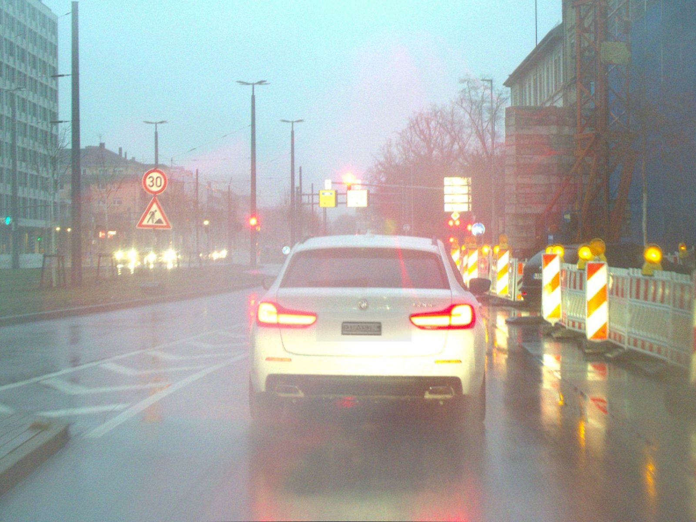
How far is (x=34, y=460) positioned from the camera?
8967mm

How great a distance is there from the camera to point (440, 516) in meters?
10.2

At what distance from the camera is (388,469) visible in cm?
1031

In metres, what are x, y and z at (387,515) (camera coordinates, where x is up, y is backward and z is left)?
(-1.75, -10.29, -0.27)

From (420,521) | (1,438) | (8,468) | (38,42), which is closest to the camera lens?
(8,468)

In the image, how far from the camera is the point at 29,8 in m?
33.0

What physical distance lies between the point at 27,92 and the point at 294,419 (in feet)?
79.7

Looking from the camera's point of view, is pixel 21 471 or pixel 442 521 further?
pixel 442 521

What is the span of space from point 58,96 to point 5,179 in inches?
87.3

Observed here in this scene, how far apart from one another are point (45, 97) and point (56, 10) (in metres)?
1.94

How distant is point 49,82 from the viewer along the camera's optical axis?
33.3m

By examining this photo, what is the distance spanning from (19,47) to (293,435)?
2437cm

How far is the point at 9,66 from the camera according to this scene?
33.0 metres

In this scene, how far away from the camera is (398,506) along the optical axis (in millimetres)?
10245

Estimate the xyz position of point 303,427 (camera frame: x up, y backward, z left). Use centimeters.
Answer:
(-115, -1035, 31)

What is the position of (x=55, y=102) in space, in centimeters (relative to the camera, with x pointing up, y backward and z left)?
(354, -3335, 656)

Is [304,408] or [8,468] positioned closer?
[8,468]

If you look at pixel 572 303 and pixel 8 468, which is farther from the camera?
pixel 572 303

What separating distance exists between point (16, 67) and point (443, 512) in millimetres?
24882

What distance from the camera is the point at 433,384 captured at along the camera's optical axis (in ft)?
34.0

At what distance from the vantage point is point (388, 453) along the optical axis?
10293mm

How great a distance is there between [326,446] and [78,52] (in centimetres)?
2443

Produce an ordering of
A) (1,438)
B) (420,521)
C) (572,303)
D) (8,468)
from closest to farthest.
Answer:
1. (8,468)
2. (1,438)
3. (420,521)
4. (572,303)
